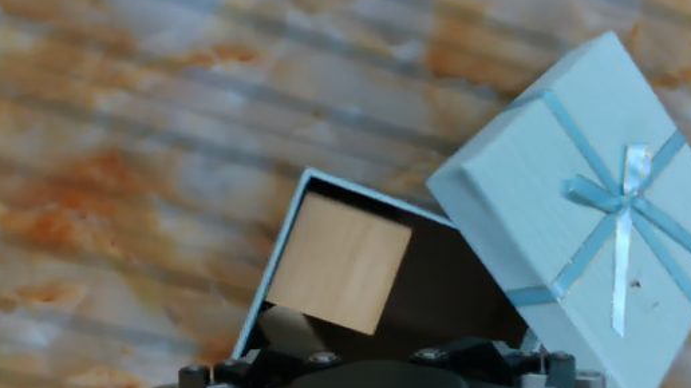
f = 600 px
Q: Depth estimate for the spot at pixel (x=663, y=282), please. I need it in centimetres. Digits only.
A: 31.1
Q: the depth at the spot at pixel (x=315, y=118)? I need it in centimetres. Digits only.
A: 36.4
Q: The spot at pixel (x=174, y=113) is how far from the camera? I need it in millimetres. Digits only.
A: 358
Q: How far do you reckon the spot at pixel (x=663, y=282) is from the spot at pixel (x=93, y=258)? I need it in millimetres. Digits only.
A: 318
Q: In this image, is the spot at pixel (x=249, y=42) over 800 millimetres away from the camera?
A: No.
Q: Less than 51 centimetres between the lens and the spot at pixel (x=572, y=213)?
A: Yes.
